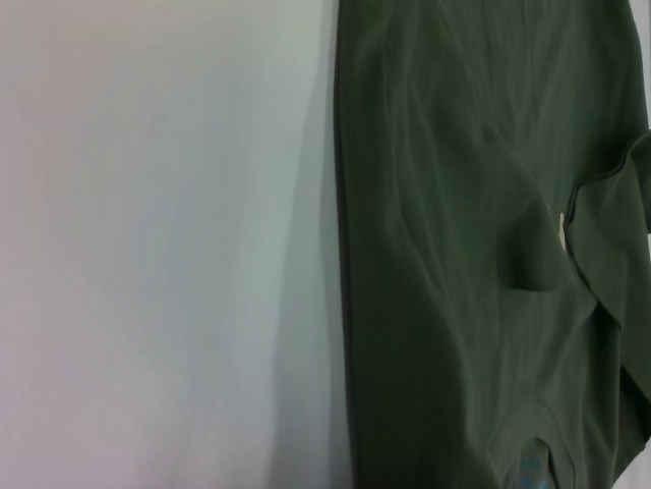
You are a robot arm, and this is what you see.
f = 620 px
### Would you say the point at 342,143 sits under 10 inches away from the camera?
Yes.

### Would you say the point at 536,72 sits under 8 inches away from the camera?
No.

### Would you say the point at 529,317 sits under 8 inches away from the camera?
No.

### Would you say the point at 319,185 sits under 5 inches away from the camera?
No.

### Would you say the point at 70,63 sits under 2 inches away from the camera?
No.

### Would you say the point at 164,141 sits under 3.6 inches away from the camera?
No.

